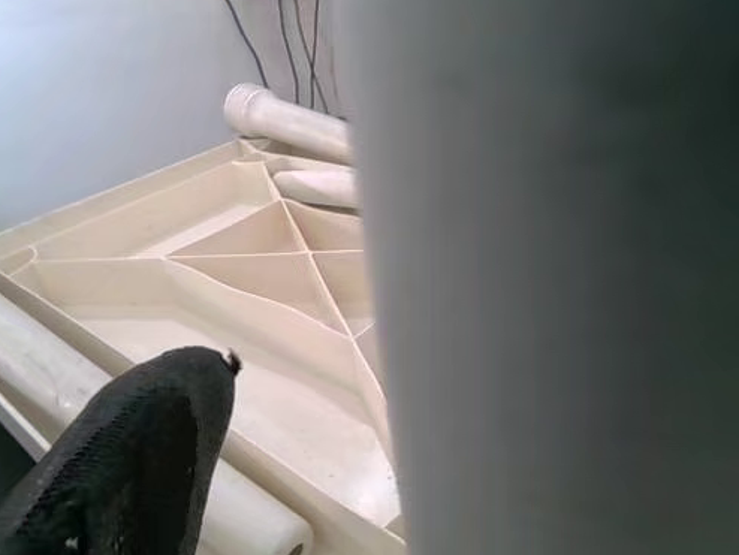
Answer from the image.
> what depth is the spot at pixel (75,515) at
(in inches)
approx. 2.4 in
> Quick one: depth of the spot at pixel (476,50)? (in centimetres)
approx. 8.1 cm
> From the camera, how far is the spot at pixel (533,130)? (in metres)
approx. 0.072 m
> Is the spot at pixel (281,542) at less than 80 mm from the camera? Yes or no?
no
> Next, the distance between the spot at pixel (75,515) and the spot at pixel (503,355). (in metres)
approx. 0.045 m
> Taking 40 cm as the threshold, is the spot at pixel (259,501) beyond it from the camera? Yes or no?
no
